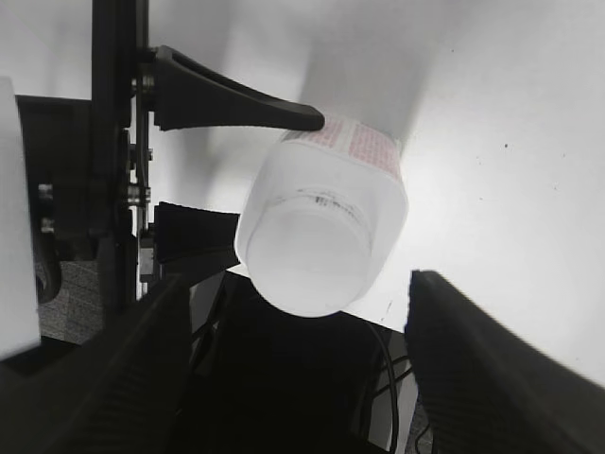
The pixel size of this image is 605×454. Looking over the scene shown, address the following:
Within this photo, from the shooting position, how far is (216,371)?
0.522 meters

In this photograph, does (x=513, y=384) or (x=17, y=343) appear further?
(x=17, y=343)

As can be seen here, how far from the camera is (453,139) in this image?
0.776 ft

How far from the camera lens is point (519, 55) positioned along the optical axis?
0.702ft

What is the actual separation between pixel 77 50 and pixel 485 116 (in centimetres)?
22.5

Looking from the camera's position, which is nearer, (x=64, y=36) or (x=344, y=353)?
(x=64, y=36)

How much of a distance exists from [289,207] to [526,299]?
0.604ft

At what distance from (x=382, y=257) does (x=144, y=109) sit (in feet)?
0.335

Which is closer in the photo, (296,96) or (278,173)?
(278,173)

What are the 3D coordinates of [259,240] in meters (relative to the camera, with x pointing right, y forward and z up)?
(-0.014, 0.145, -0.010)

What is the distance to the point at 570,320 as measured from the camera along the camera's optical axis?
0.859 ft

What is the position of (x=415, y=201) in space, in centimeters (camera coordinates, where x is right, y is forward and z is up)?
(6.1, 25.4, 0.4)

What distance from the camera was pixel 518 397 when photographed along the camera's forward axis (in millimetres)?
67

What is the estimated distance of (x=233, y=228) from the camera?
22.1 centimetres

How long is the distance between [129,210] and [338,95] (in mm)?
119

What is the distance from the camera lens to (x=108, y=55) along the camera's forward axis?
0.526ft

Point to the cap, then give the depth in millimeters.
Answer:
(317, 256), 141 millimeters

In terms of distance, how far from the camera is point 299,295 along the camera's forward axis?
5.77 inches
